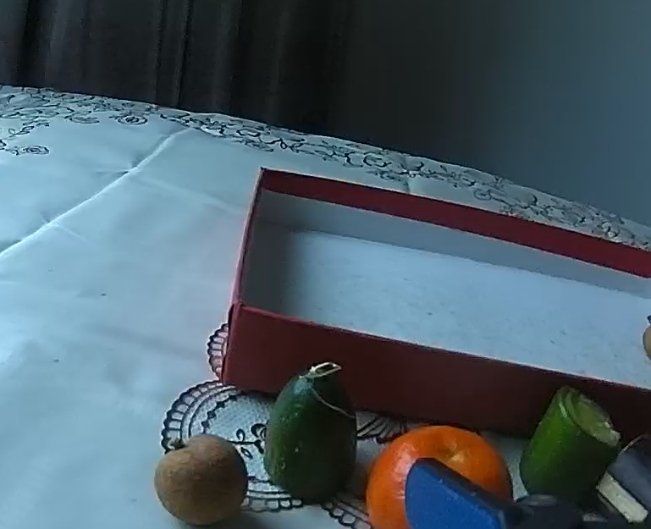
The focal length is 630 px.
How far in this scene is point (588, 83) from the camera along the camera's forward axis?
1.086m

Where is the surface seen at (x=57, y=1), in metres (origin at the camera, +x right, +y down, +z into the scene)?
(-0.310, -0.329, 0.673)

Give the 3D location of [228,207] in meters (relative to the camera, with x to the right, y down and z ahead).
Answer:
(-0.061, -0.037, 0.400)

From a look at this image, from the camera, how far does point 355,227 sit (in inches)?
15.58

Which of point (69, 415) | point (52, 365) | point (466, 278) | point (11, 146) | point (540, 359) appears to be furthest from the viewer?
point (11, 146)

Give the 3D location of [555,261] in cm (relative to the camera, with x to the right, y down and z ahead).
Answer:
(15.9, -0.4, 41.3)

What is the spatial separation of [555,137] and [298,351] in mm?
1068

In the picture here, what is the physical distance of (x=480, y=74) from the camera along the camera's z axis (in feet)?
3.894

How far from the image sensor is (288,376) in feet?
0.747

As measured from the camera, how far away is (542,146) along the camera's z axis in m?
1.166

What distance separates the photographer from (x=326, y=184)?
390mm

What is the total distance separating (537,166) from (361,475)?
3.575 ft

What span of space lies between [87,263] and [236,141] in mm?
267

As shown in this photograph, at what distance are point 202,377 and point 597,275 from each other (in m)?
0.303

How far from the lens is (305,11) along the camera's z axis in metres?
1.218

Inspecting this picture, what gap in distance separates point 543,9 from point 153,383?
1.125 metres

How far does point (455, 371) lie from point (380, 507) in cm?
6.6

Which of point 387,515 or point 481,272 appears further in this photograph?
point 481,272

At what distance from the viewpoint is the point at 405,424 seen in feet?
0.780

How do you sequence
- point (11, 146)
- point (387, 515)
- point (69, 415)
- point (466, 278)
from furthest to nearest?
point (11, 146) > point (466, 278) > point (69, 415) > point (387, 515)

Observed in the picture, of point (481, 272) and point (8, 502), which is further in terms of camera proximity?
point (481, 272)

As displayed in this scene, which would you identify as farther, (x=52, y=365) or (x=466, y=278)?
(x=466, y=278)

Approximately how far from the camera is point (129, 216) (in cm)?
35.8
